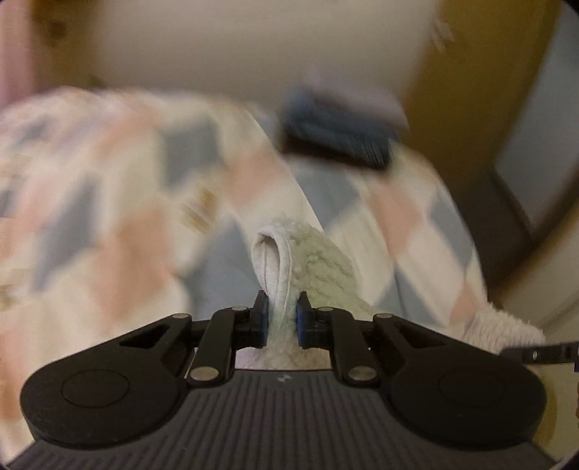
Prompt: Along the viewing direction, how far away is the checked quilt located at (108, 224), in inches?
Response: Approximately 13.1 in.

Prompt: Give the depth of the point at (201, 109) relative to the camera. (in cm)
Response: Approximately 53.9 cm.

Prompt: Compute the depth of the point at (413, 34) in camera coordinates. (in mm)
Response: Approximately 1033 mm.

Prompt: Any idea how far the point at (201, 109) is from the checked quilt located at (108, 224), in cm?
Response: Approximately 34.1 cm.

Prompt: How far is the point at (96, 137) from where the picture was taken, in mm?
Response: Approximately 400 mm.

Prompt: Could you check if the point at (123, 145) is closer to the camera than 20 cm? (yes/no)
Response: No.

